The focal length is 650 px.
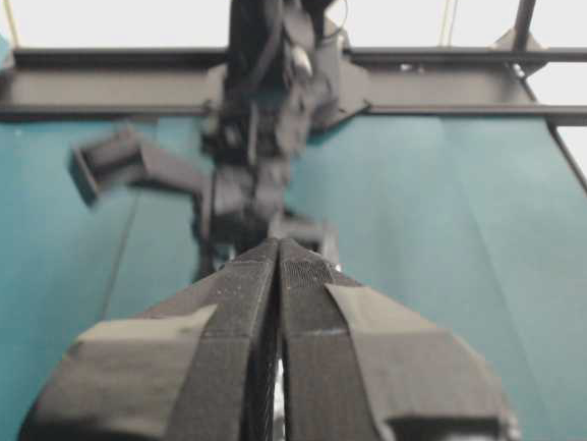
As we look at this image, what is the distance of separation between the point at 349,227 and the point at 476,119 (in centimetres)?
22.8

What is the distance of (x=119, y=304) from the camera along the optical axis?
46.5 centimetres

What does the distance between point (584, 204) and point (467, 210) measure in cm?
10.6

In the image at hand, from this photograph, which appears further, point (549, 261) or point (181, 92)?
point (181, 92)

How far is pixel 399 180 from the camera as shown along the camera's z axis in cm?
58.3

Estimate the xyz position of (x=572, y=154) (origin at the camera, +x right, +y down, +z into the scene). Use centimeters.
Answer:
(26.7, -6.3, 61.9)

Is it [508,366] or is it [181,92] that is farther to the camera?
[181,92]

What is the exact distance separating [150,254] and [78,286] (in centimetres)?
5.9

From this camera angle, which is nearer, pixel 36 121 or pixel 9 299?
pixel 9 299

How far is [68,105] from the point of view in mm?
672

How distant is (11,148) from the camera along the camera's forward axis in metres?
0.64

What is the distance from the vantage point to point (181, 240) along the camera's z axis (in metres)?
0.52

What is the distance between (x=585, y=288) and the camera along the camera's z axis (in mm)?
477

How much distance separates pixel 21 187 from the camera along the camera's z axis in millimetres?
583

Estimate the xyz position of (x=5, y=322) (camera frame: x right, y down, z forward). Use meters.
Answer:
(-0.203, 0.072, 0.456)

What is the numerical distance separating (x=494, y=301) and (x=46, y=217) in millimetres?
369

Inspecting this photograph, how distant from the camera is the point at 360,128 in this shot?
0.65 metres

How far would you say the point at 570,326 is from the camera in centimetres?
44.8

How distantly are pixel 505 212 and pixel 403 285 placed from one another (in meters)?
0.13

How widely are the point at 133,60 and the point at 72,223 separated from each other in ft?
0.96

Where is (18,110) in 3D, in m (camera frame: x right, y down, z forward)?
(-0.283, -0.113, 0.667)
